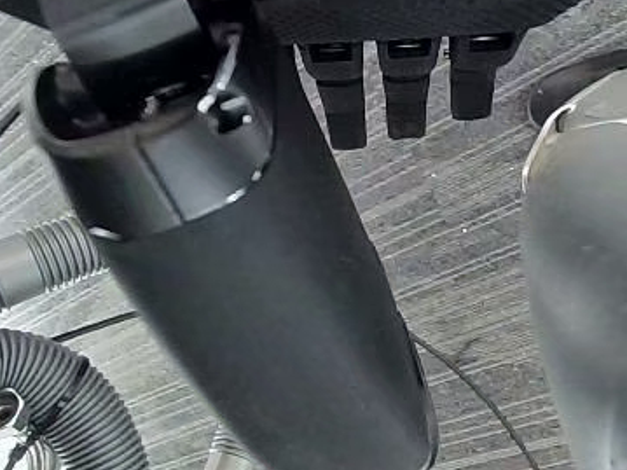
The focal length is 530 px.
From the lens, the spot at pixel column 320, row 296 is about 6.9 cm away.
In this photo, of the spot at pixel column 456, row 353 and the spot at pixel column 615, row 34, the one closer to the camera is the spot at pixel column 615, row 34.
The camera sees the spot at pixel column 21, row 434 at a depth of 35.2 cm.
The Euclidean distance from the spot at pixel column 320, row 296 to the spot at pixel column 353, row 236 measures 1.0 cm.
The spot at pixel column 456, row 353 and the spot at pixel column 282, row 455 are 64.6 cm apart.
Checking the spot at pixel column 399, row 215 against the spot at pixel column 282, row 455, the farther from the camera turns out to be the spot at pixel column 399, row 215.
